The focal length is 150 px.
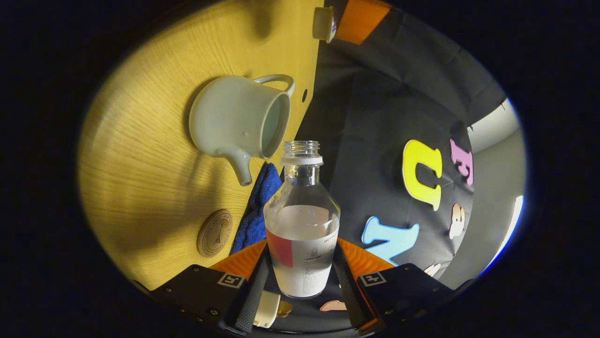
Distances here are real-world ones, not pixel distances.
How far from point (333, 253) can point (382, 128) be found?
660 mm

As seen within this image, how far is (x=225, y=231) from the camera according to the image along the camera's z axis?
184 millimetres

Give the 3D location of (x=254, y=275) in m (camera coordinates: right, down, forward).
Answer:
(-0.029, 0.072, 0.069)

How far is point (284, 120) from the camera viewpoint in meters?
0.126

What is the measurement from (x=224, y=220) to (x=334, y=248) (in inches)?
6.06

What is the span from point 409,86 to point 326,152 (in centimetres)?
100.8

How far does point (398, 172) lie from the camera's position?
53.1cm

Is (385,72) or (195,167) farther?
(385,72)

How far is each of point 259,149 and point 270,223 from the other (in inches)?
2.19

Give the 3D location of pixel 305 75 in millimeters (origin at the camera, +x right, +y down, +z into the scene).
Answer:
(15, -391, 427)

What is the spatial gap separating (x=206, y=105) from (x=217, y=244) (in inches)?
7.68

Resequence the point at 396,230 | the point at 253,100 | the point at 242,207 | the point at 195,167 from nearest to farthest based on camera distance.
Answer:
the point at 253,100 → the point at 195,167 → the point at 242,207 → the point at 396,230

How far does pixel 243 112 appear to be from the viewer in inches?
2.94

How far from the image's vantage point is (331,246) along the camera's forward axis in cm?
9.7

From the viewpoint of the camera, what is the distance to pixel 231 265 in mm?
77

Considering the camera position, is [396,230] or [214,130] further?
[396,230]

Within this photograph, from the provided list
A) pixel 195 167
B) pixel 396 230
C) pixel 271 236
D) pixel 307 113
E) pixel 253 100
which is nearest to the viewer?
pixel 253 100

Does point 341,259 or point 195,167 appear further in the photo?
point 195,167

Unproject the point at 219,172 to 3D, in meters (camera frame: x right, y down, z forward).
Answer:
(-0.098, -0.001, 0.161)

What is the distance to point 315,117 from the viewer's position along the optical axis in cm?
60.1

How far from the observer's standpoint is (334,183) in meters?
0.520

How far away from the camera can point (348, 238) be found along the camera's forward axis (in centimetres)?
46.2

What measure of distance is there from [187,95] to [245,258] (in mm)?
147
